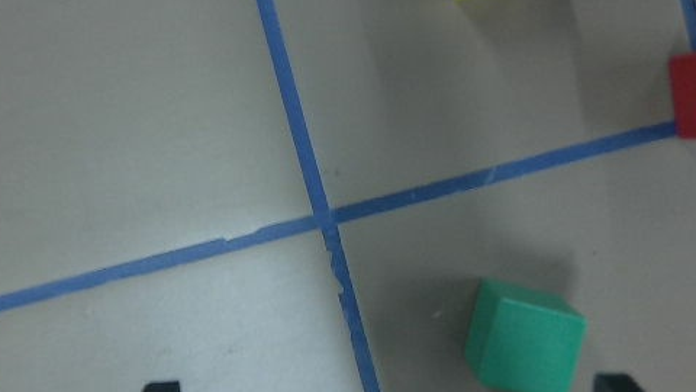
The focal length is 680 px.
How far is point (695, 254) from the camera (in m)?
0.41
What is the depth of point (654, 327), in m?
0.42
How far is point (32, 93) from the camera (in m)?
0.41
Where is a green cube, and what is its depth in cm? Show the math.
Position in the image: (527, 333)
Edges: (471, 328), (579, 355)
Span in pixels = √((579 − 471)² + (355 − 328)²) = 111 px
True span ≈ 6.0 cm
Depth = focal length × true span ÷ span in pixels = 680 × 6.0 ÷ 111 = 36.8 cm
